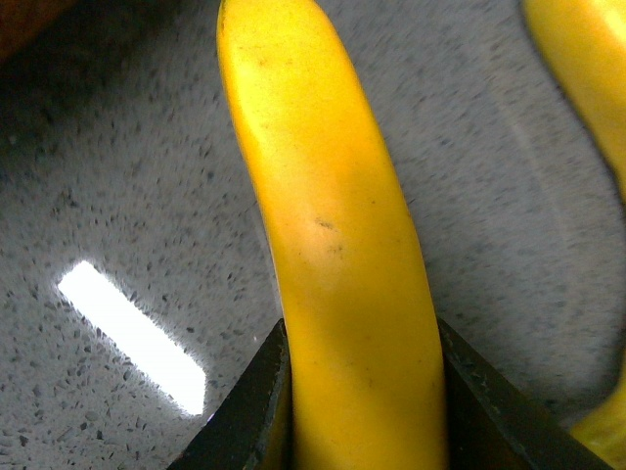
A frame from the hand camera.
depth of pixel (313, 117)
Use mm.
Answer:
79
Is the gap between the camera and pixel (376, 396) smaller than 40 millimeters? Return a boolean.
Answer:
False
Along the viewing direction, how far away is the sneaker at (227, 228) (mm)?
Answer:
No sneaker in view.
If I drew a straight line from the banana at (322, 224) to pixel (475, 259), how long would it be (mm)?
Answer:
102
